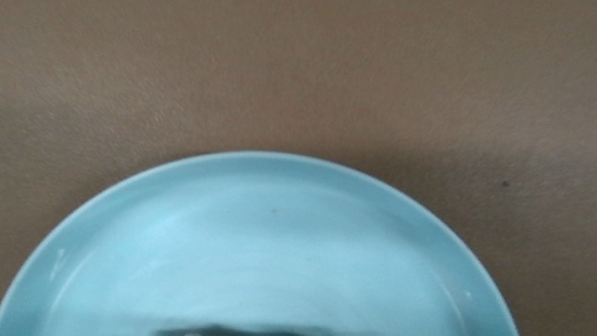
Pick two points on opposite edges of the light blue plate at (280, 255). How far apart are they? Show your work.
Physical size ≈ 15.9 cm
Edges: (11, 285), (499, 294)
Size in pixels = √((499 - 11)² + (294 - 285)²) = 488 px
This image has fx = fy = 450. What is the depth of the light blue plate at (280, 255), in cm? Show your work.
Depth = focal length · physical size / size in pixels = 450 · 15.9 / 488 = 14.7 cm
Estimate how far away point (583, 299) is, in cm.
16.6
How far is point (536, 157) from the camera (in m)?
0.16
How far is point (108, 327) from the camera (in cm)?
16.1
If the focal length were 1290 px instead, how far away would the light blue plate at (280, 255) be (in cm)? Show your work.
Depth = focal length · physical size / size in pixels = 1290 · 15.9 / 488 = 42.0 cm
